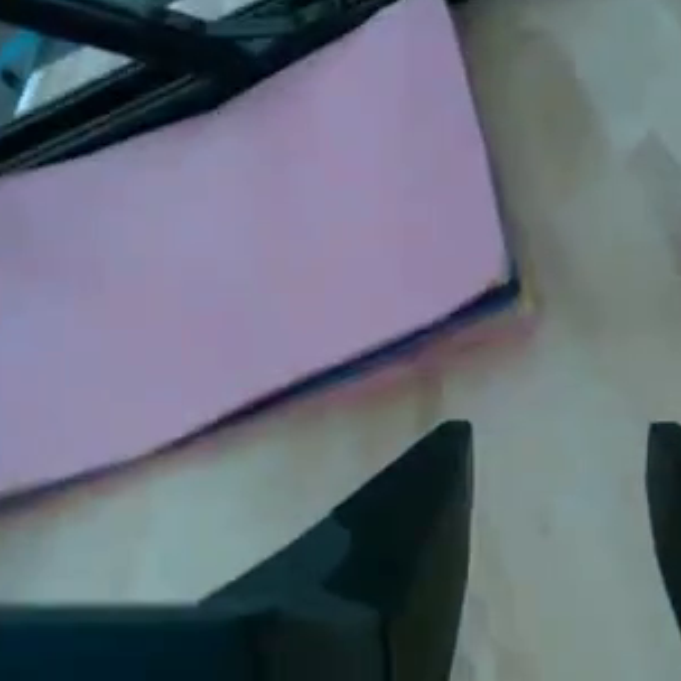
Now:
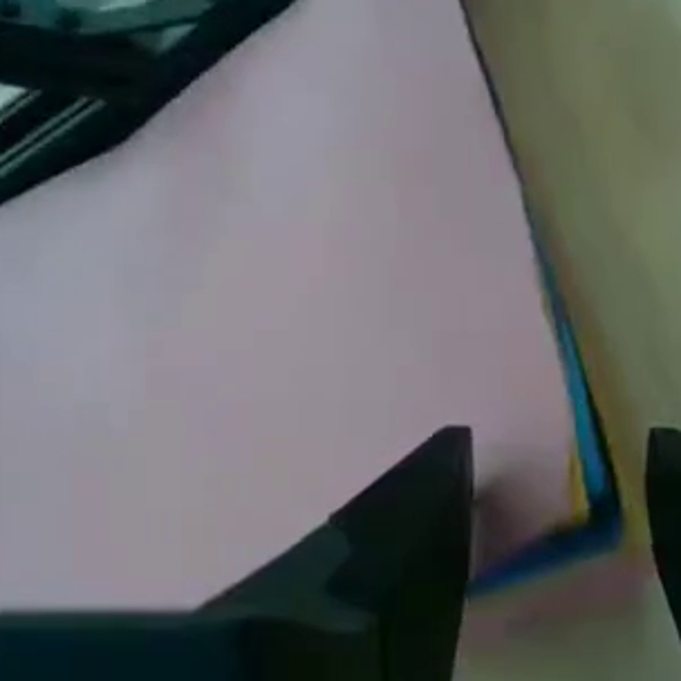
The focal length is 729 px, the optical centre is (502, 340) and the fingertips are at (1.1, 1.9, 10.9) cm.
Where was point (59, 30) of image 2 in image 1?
[189, 29]
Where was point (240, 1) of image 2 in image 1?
[313, 28]
